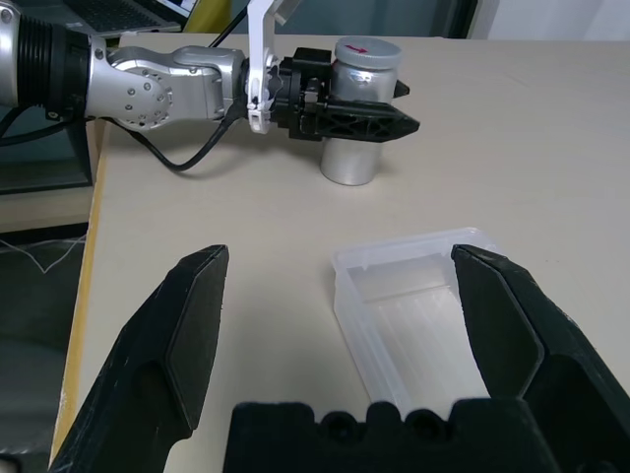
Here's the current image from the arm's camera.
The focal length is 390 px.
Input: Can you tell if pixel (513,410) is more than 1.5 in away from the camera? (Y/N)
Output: Y
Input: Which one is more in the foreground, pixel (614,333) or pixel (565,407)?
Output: pixel (565,407)
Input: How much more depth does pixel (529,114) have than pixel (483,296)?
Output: 16.3 in
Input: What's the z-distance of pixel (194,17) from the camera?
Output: 27.9 in
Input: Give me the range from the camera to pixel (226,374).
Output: 7.4 in
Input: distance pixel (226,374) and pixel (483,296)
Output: 5.1 in
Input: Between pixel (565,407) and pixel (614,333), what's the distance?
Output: 8.1 in
